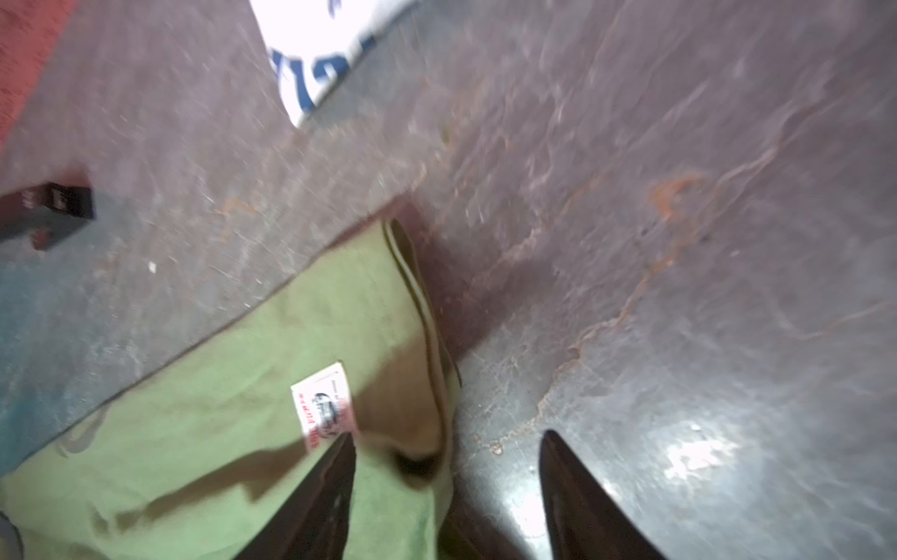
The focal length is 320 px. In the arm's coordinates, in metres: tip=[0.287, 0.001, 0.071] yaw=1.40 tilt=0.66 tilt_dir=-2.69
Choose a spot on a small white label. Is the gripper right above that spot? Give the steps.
Small white label: pixel (323, 409)
Going straight down, the gripper lands at: (489, 395)
Offset right in the image ≈ -0.094 m
Offset up in the image ≈ -0.017 m
Image right, in the arm's axes = (cos(yaw), sin(yaw)) = (cos(1.40), sin(1.40)) = (0.170, 0.985)
Image up, in the arm's axes = (-sin(yaw), cos(yaw)) = (-0.985, 0.170)
Move = offset right × image right + offset up × image up = -0.094 × (0.170, 0.985) + (-0.017) × (-0.985, 0.170) = (0.001, -0.095) m
New position = tip + move = (0.287, 0.001) + (0.001, -0.095) = (0.288, -0.094) m
Distance to move = √(0.001² + (-0.095)²) = 0.095 m
Lined up (within 0.02 m)? 0.095 ≥ 0.02, so no
